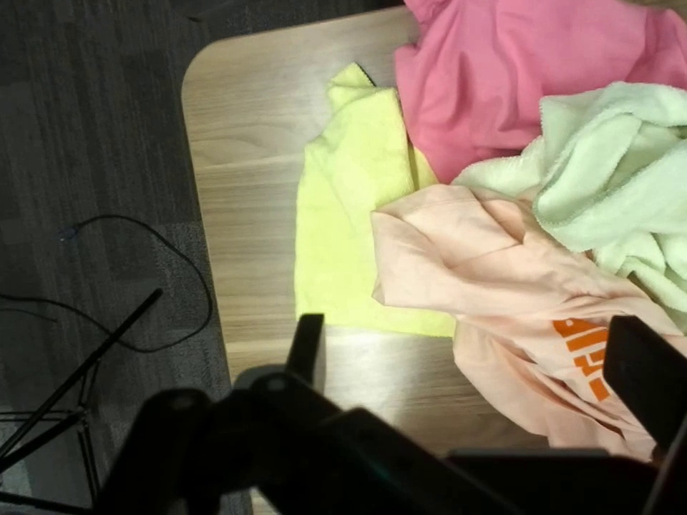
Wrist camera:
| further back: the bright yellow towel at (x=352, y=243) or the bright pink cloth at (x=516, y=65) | bright yellow towel |
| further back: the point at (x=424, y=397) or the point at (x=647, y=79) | point at (x=424, y=397) |
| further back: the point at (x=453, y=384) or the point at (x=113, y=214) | point at (x=113, y=214) |
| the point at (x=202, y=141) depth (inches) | 19 |
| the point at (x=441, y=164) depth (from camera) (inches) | 17 |
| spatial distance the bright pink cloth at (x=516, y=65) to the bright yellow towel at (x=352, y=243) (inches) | 8 |
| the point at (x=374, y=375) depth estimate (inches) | 19 |
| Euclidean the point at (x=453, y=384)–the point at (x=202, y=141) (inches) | 13 |
